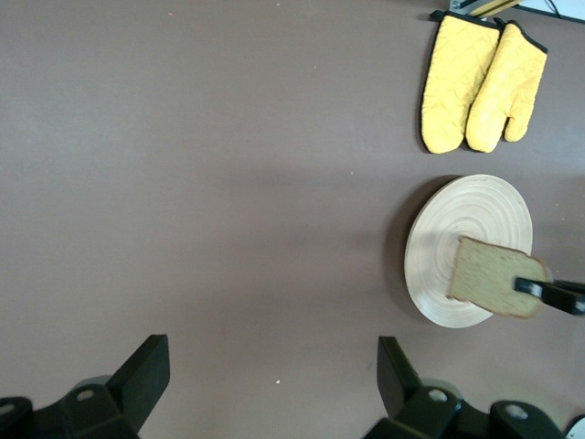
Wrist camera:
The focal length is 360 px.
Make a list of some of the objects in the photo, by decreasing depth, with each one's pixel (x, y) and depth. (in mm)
1. round white plate: [483, 208], 682 mm
2. yellow oven mitt: [505, 102], 654 mm
3. yellow oven mitt: [464, 48], 611 mm

